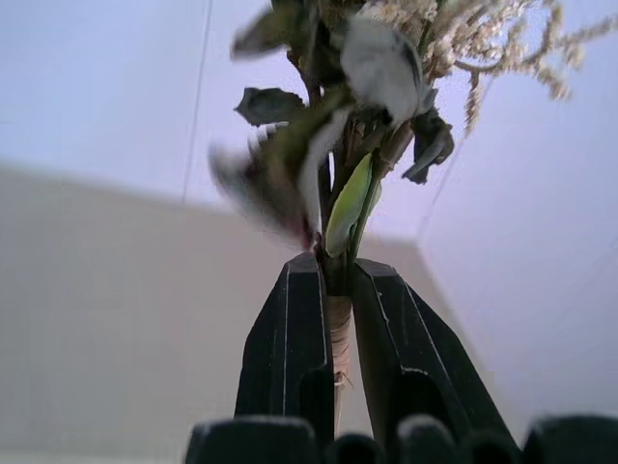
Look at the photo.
Prompt: How far off is point (279, 432) from whoever took this picture in cm?
Response: 4.8 cm

Prompt: So how far away from us is point (247, 372) in this picture in cm?
Response: 6.2 cm

Prompt: Give me the depth of point (408, 294). (in cm)
Response: 7.7 cm

